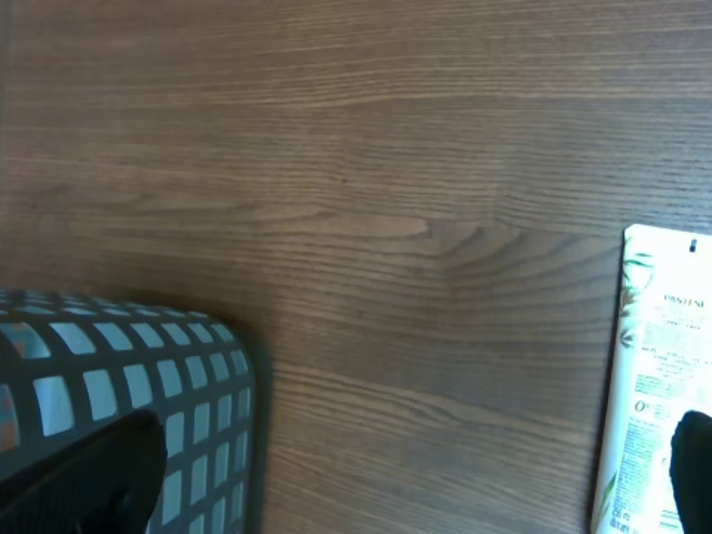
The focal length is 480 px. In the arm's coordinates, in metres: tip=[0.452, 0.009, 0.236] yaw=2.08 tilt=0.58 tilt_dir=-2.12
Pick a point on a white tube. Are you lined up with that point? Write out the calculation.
White tube: at (691, 281)
Where the gripper would land: (518, 335)
Error right in the image ≈ 0.101 m
Error up in the image ≈ 0.037 m
Image right, in the arm's axes = (cos(yaw), sin(yaw)) = (cos(2.08), sin(2.08)) = (-0.487, 0.873)
Image up, in the arm's axes = (-sin(yaw), cos(yaw)) = (-0.873, -0.487)
Move = error right × image right + error up × image up = 0.101 × (-0.487, 0.873) + 0.037 × (-0.873, -0.487) = (-0.081, 0.070) m
New position = tip + move = (0.452, 0.009) + (-0.081, 0.070) = (0.371, 0.079) m
Distance to move = √((-0.081)² + 0.070²) = 0.107 m
Lined up (within 0.02 m)? 0.107 ≥ 0.02, so no
